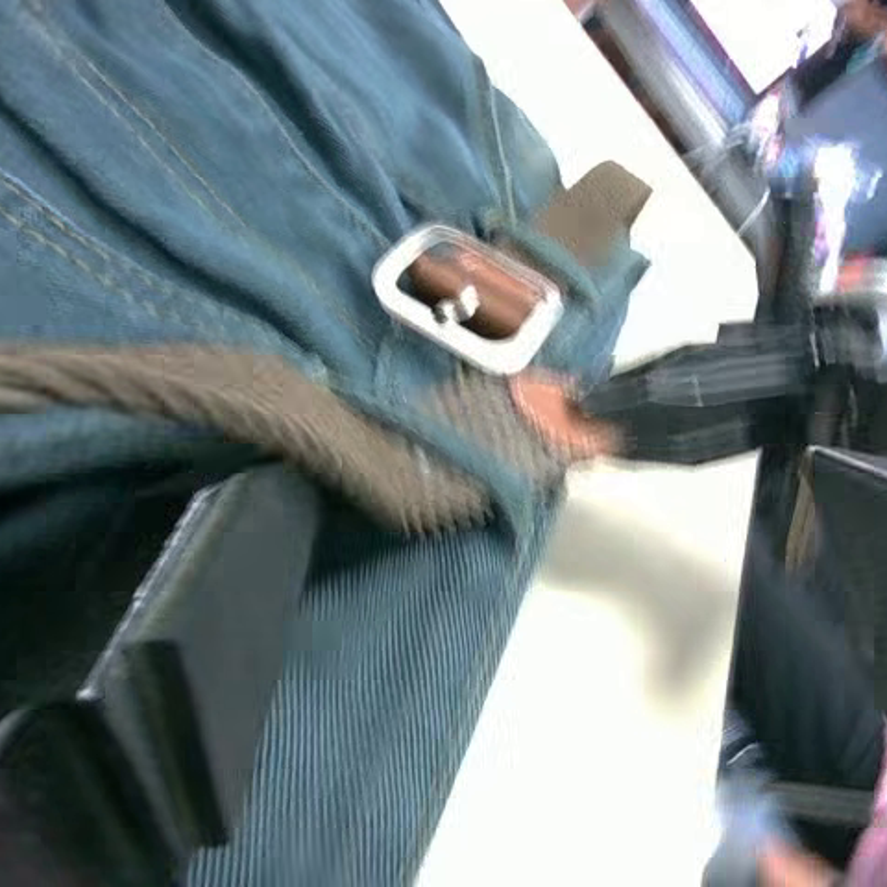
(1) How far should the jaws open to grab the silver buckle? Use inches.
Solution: 1.7 inches
